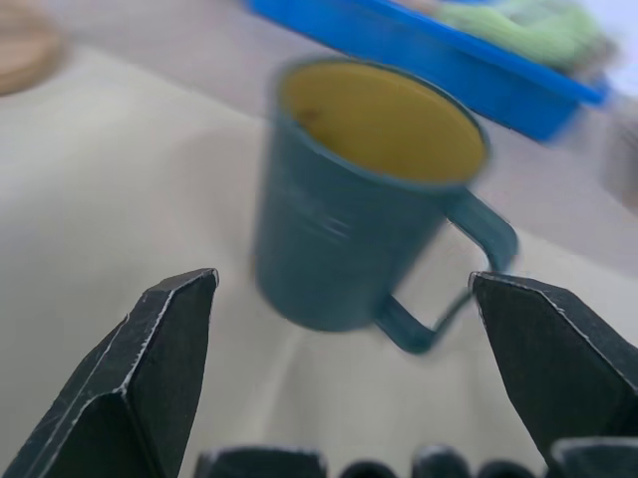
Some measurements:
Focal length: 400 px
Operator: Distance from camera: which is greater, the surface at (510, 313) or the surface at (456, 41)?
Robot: the surface at (456, 41)
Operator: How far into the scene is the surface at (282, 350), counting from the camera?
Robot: 16.2 centimeters
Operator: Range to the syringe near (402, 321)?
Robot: syringe not found
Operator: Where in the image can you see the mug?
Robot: (359, 200)
